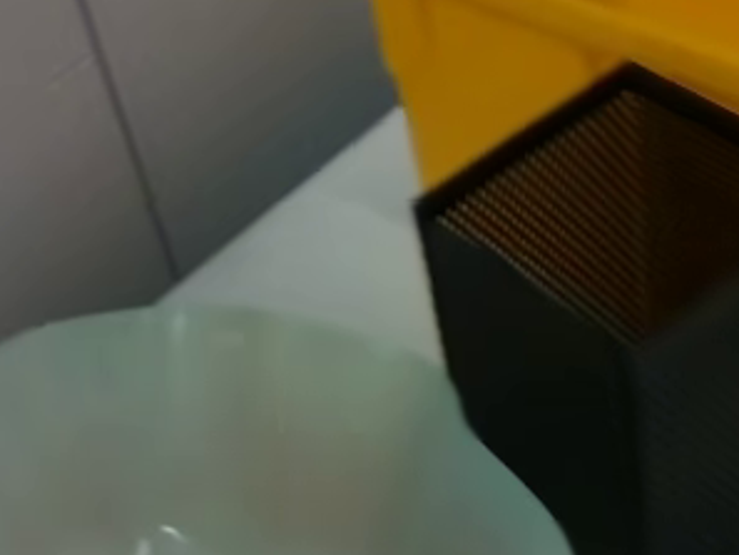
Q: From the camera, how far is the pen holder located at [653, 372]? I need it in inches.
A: 12.5 inches
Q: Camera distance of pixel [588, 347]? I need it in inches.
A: 12.7 inches
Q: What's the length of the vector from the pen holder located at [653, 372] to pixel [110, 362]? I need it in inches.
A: 6.5 inches
